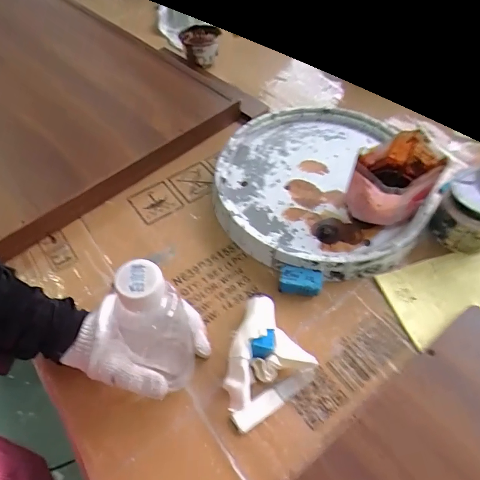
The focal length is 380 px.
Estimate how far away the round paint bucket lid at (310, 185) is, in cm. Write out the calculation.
Opposite edges: (213, 173), (456, 171)
Actual size ≈ 33.3 cm
Size in pixels = √((456 − 213)² + (173 − 171)²) = 243 px
Distance = focal length × actual size ÷ size in pixels = 380 × 33.3 ÷ 243 = 52.1 cm
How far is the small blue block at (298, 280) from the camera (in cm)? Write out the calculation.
Opposite edges: (278, 278), (322, 284)
Actual size ≈ 5.3 cm
Size in pixels = √((322 − 278)² + (284 − 278)²) = 44 px
Distance = focal length × actual size ÷ size in pixels = 380 × 5.3 ÷ 44 = 45.8 cm
